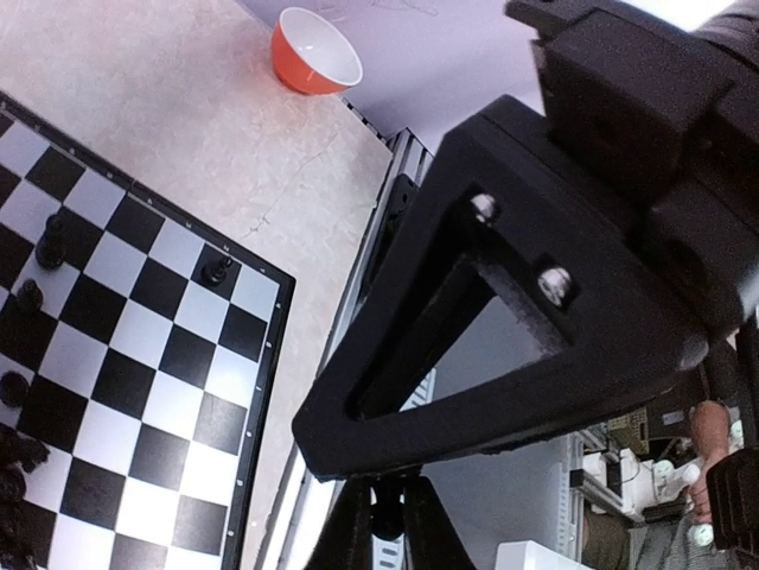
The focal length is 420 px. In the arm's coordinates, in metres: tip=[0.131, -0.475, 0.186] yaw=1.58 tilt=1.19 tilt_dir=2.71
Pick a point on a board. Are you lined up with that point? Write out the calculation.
Board: at (148, 362)
Going straight down, the gripper lands at: (171, 489)
Offset right in the picture: about -0.023 m
Offset up in the picture: about 0.068 m
Picture right, in the arm's axes = (cos(yaw), sin(yaw)) = (cos(1.58), sin(1.58)) = (-0.009, 1.000)
Picture up, in the arm's axes = (-sin(yaw), cos(yaw)) = (-1.000, -0.009)
Move = offset right * picture right + offset up * picture up = -0.023 * (-0.009, 1.000) + 0.068 * (-1.000, -0.009) = (-0.068, -0.024) m
Goal = tip + move = (0.131, -0.475) + (-0.068, -0.024) = (0.063, -0.499) m
Length of the move = sqrt((-0.068)^2 + (-0.024)^2) = 0.072 m
Lined up (within 0.02 m)? 0.072 >= 0.02, so no
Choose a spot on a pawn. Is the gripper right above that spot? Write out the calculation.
Pawn: at (30, 297)
Going straight down, the gripper lands at: (171, 489)
Offset right in the picture: about -0.100 m
Offset up in the picture: about 0.075 m
Picture right, in the arm's axes = (cos(yaw), sin(yaw)) = (cos(1.58), sin(1.58)) = (-0.009, 1.000)
Picture up, in the arm's axes = (-sin(yaw), cos(yaw)) = (-1.000, -0.009)
Move = offset right * picture right + offset up * picture up = -0.100 * (-0.009, 1.000) + 0.075 * (-1.000, -0.009) = (-0.074, -0.101) m
Goal = tip + move = (0.131, -0.475) + (-0.074, -0.101) = (0.057, -0.576) m
Length of the move = sqrt((-0.074)^2 + (-0.101)^2) = 0.125 m
Lined up (within 0.02 m)? 0.125 >= 0.02, so no
